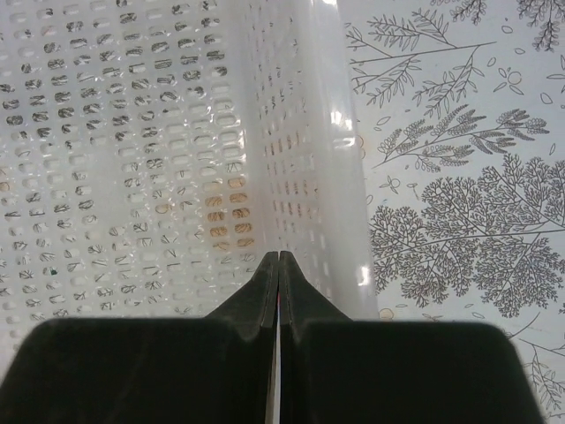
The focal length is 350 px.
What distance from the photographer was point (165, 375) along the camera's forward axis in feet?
0.10

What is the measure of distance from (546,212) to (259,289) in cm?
21.8

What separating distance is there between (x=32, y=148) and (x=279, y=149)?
0.16 m

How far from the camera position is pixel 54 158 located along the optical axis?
0.712ft

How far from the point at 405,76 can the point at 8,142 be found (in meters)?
0.25

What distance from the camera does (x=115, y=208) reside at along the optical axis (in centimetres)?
22.1

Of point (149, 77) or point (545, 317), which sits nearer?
point (149, 77)

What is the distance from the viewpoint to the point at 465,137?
0.712 feet

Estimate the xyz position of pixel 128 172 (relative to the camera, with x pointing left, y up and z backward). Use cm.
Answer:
(9.8, 2.7, -21.8)

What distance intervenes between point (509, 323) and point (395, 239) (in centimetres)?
9.9

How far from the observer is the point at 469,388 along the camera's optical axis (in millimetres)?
30

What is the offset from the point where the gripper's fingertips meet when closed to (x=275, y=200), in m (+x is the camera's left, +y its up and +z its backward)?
(0.003, 0.029, -0.071)

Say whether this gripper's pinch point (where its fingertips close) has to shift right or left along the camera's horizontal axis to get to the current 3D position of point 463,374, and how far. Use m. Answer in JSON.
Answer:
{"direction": "right", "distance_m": 0.018}

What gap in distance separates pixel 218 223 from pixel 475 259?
0.556 feet

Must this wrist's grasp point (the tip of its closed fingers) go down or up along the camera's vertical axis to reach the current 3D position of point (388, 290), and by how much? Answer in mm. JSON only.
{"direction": "down", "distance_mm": 30}

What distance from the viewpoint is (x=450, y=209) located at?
223 mm

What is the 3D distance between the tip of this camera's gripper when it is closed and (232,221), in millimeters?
81

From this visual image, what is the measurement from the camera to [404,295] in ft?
0.75

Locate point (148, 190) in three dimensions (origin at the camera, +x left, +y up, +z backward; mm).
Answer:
(85, 16, -220)

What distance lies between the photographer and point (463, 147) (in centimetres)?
21.8

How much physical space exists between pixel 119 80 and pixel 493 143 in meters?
0.24

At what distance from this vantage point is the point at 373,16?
20.8cm

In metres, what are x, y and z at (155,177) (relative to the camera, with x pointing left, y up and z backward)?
(0.080, 0.024, -0.219)
